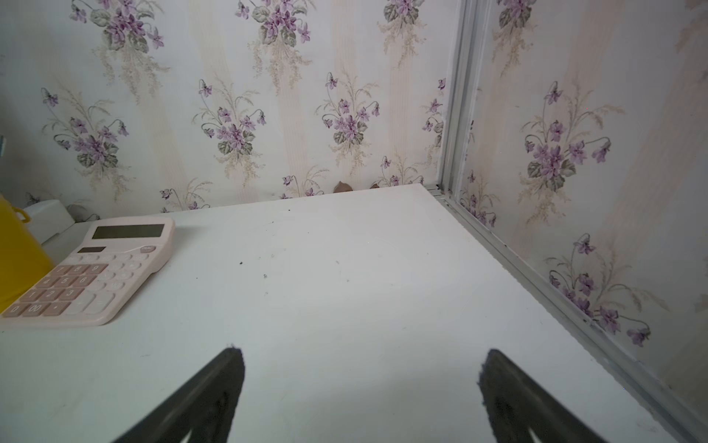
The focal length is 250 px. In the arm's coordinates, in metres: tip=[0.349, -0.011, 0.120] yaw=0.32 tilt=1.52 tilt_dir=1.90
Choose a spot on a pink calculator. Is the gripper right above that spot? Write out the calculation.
Pink calculator: at (92, 268)
Where the gripper would land: below the image
Error right in the image ≈ -0.324 m
Error up in the image ≈ 0.170 m
Image right, in the arm's axes = (cos(yaw), sin(yaw)) = (cos(0.32), sin(0.32)) = (0.949, 0.315)
Image up, in the arm's axes = (-sin(yaw), cos(yaw)) = (-0.315, 0.949)
Move = error right × image right + error up × image up = -0.324 × (0.949, 0.315) + 0.170 × (-0.315, 0.949) = (-0.361, 0.059) m
Target = tip + move = (0.349, -0.011) + (-0.361, 0.059) = (-0.012, 0.048) m
Distance to move = √((-0.361)² + 0.059²) = 0.366 m
Lined up (within 0.02 m)? 0.366 ≥ 0.02, so no
